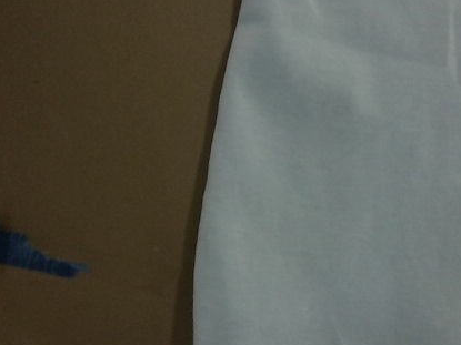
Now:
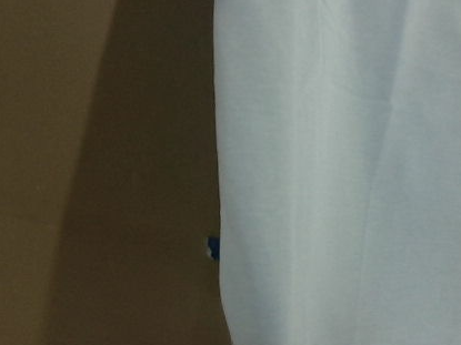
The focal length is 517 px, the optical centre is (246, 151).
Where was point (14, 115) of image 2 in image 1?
[127, 156]
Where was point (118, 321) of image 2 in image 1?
out of view
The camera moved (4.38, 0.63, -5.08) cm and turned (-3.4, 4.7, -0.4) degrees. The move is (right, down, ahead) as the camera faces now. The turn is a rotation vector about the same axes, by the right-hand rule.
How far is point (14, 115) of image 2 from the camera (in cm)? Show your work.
Same point in image 1: (127, 156)
Lens distortion: small
With the camera's turn undone = (127, 156) rotated by (3.4, -4.7, 0.4) degrees = (81, 124)
Disparity in x = 81 − 14 = 67 px
Pixels from centre = 81 − 246 = -165 px
Depth = (focal length × move right − pixels from centre × move ahead) / disparity = (517 × 4.38 − (-165) × (-5.08)) / 67 = (2264.46 − 838.2) / 67 = 1426.26 / 67 = 21.3 cm
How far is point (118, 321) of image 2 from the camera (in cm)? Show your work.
Same point in image 1: out of view, so can't triangulate
Estimated depth ≈ 22.7 cm
